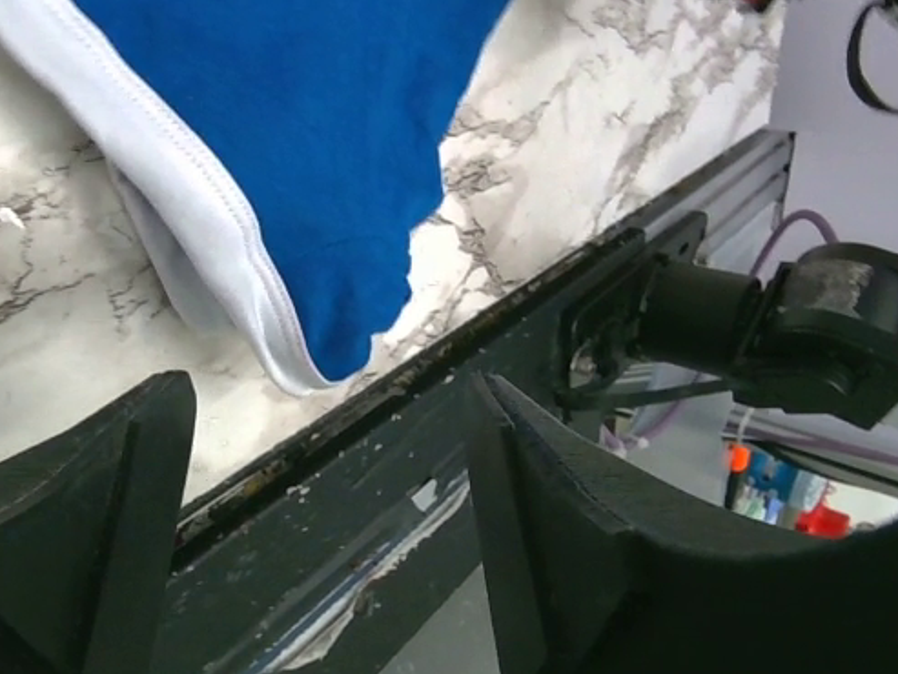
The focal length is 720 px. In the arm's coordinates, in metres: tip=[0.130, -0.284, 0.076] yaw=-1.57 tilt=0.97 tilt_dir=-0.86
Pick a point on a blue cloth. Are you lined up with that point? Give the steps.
Blue cloth: at (306, 4)
Where the gripper would land if lowered vertically: (150, 322)
Error right in the image ≈ 0.049 m
Error up in the image ≈ 0.081 m
Image right, in the arm's axes = (cos(yaw), sin(yaw)) = (cos(-1.57), sin(-1.57)) = (0.001, -1.000)
Image up, in the arm's axes = (-sin(yaw), cos(yaw)) = (1.000, 0.001)
Move = error right × image right + error up × image up = 0.049 × (0.001, -1.000) + 0.081 × (1.000, 0.001) = (0.081, -0.049) m
New position = tip + move = (0.130, -0.284) + (0.081, -0.049) = (0.211, -0.333) m
Length of the move = √(0.081² + (-0.049)²) = 0.095 m
Lined up (within 0.02 m)? 0.095 ≥ 0.02, so no
